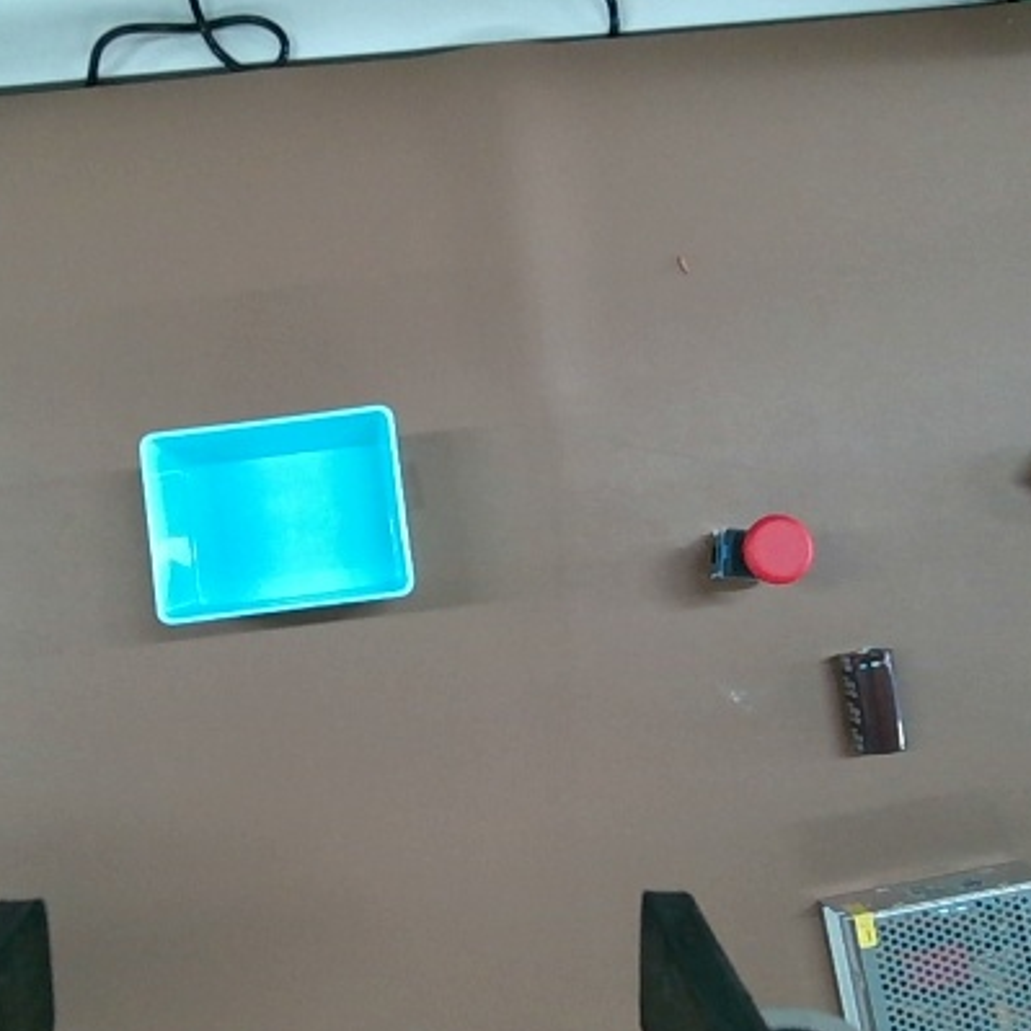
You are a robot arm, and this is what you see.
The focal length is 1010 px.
The width of the red button is 3.9 cm.
Looking through the camera, the red button is about 54.9 cm away.
